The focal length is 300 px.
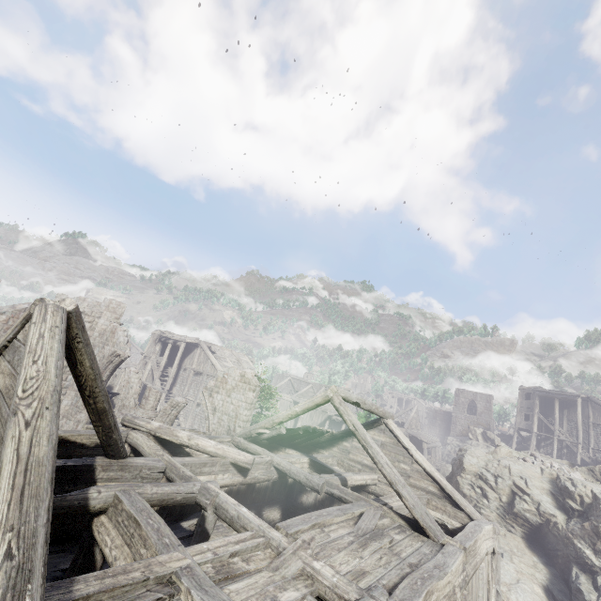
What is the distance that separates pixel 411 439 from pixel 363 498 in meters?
31.7

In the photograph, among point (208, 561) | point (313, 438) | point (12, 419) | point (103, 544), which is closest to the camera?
point (12, 419)

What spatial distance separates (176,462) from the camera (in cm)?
835

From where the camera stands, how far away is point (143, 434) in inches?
401

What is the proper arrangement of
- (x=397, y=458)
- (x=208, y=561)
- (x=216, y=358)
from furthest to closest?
(x=216, y=358) → (x=397, y=458) → (x=208, y=561)

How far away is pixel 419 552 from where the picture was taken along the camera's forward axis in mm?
7148

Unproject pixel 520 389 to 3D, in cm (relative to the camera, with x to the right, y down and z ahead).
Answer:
(3114, 1255, 4250)

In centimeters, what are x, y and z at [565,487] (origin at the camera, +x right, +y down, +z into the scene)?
(1465, 1035, 1659)

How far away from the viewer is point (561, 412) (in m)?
39.2

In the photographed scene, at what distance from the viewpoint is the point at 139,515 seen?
212 inches

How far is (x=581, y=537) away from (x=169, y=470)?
64.1 ft

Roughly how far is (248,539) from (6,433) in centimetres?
443

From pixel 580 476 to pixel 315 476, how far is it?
19.3 metres

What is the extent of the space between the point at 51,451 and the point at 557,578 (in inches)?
894

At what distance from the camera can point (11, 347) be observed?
5.07 m

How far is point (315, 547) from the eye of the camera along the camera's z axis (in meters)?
5.75

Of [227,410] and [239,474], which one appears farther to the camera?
[227,410]

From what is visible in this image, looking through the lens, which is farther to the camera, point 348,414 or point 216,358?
point 216,358

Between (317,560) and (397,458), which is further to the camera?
(397,458)

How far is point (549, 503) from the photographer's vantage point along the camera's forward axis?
1667 cm

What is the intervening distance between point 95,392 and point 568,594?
2210 cm

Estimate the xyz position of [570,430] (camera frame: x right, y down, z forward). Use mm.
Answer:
(33916, 16339, 37750)

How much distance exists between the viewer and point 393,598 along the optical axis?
4887 mm
